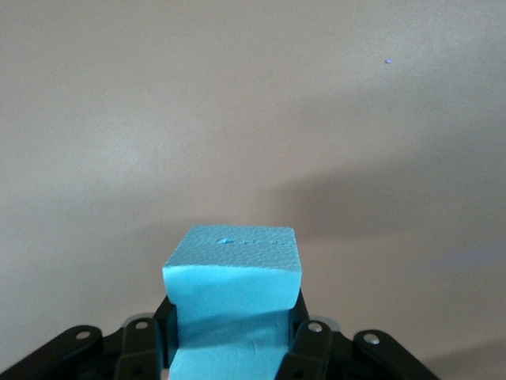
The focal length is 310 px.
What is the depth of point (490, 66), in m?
0.267
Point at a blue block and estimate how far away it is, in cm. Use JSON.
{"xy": [232, 277], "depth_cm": 12.8}
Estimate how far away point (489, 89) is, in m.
0.271
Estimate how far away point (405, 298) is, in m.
0.317
